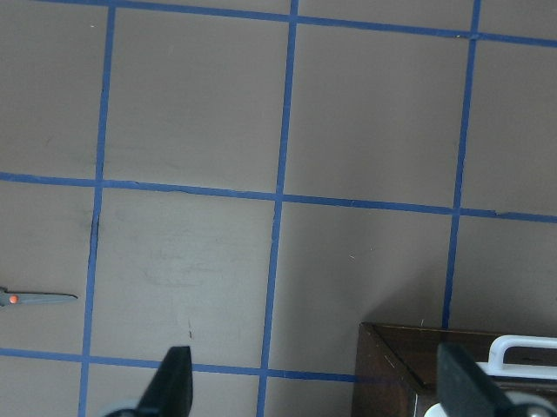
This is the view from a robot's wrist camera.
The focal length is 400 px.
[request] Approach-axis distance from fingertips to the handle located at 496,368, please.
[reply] Still 8.3 in.
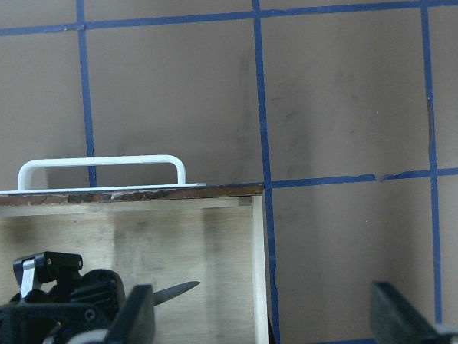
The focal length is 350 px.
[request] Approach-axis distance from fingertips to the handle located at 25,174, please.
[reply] Still 7.9 in.
